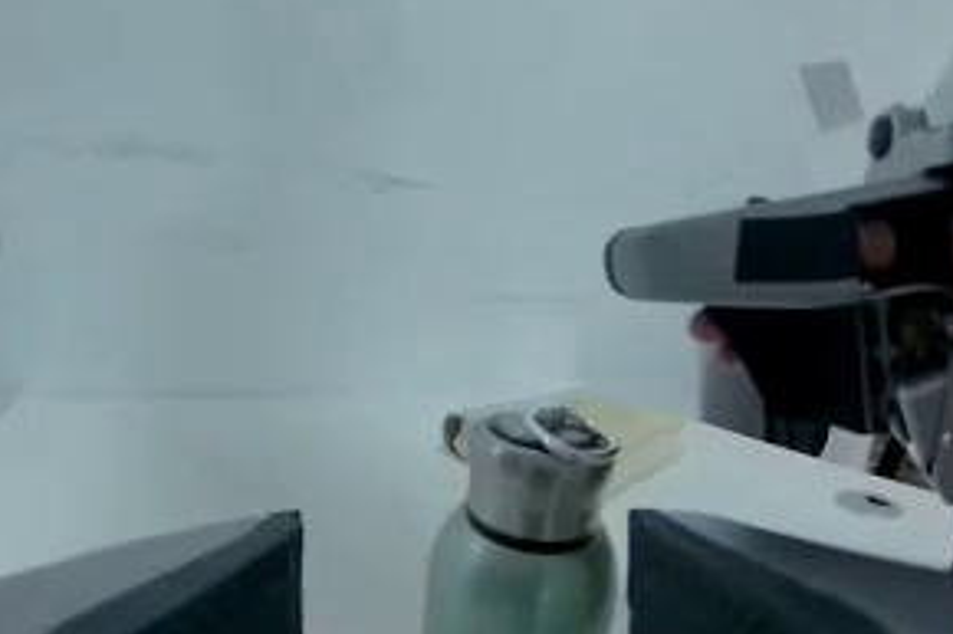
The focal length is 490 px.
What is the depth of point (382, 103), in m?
0.643
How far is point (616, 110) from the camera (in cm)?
87.3
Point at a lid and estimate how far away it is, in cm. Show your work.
Pixel: (540, 468)
Edges: (471, 476), (606, 476)
Size in pixels = 606 − 471 = 135 px
Actual size ≈ 4.5 cm
Distance = focal length × actual size / size in pixels = 490 × 4.5 / 135 = 16.3 cm
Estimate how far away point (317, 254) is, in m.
0.609
